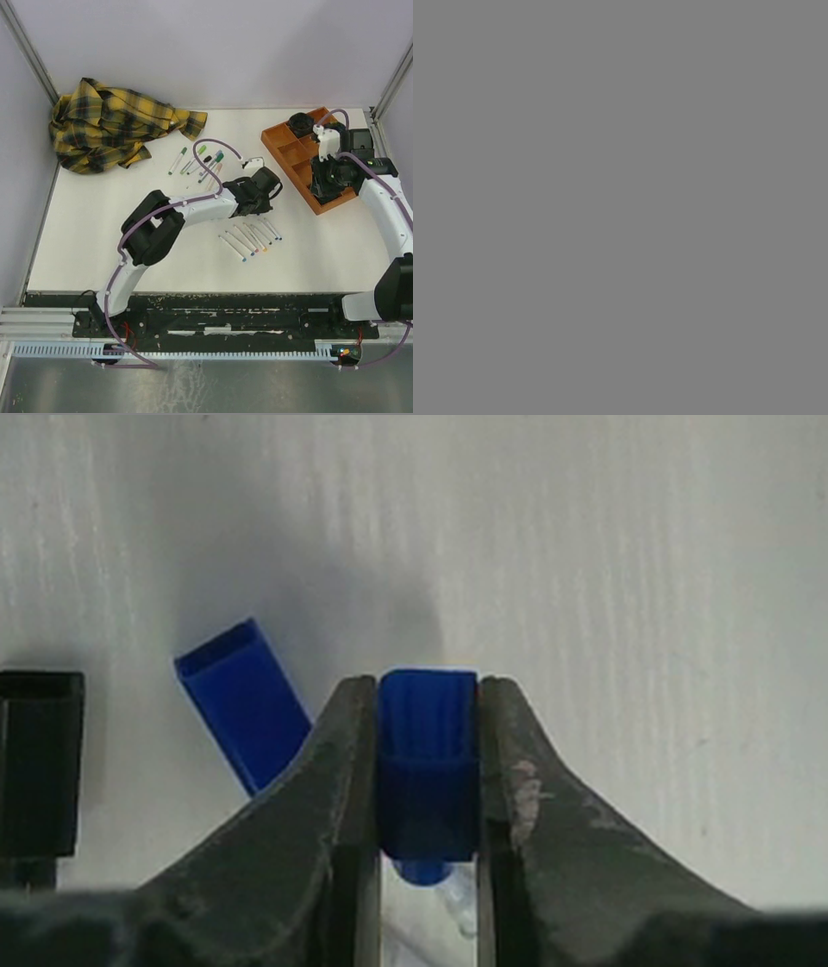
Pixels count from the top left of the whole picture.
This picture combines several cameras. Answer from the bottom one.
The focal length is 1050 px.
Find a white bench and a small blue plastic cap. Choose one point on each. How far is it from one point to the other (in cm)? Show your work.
White bench: pixel (780, 598), depth ≈ 18.5 cm
Small blue plastic cap: pixel (432, 732), depth ≈ 12.0 cm
Offset across the image ≈ 6.2 cm
Depth offset = 18.5 - 12.0 = 6.5 cm
Distance = sqrt(offset across the image^2 + depth offset^2) = sqrt(6.2^2 + 6.5^2) = 9.0 cm
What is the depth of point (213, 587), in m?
0.151
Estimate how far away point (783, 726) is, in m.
0.191
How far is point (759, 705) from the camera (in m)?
0.188
